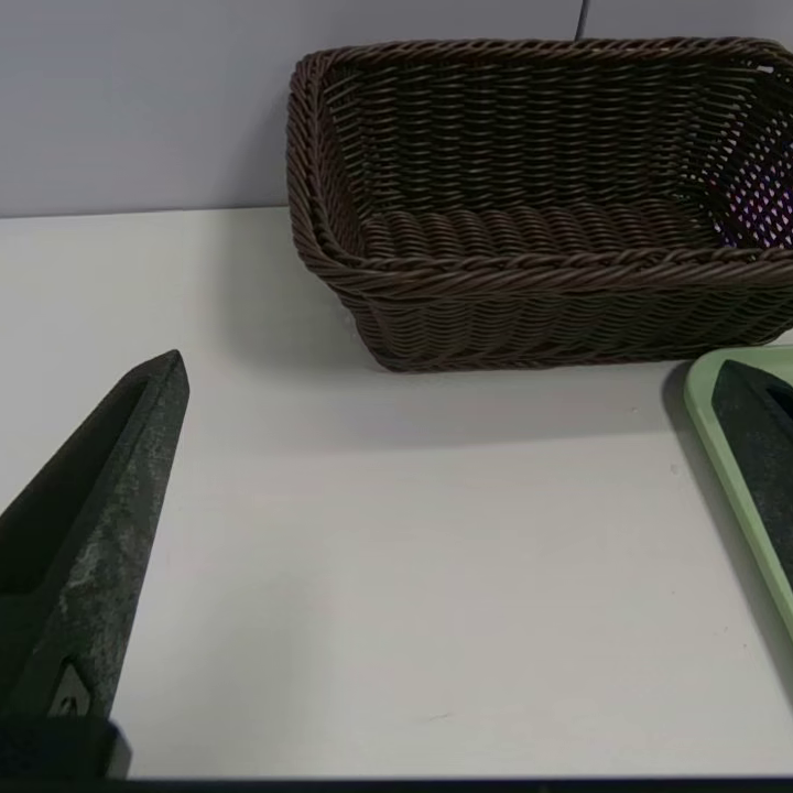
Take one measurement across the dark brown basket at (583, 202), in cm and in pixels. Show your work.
Physical size ≈ 18.8 cm
Edges: (610, 41), (620, 362)
Size in the image = √((620 − 610)² + (362 − 41)²) = 321 px
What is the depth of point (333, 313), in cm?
41.9
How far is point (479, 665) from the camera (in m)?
0.286
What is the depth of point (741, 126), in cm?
43.3
